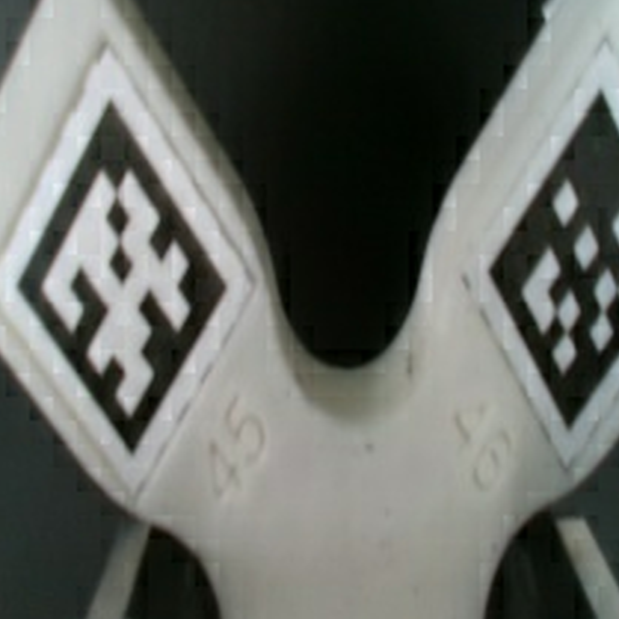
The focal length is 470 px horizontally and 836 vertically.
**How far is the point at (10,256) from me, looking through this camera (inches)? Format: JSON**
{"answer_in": 2.4}

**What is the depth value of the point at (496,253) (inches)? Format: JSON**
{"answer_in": 2.5}

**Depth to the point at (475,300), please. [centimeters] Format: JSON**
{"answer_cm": 6.6}

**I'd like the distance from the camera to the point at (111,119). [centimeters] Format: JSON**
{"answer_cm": 6.0}

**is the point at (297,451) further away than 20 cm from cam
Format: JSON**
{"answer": false}

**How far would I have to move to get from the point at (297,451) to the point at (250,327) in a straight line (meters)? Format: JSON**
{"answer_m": 0.013}

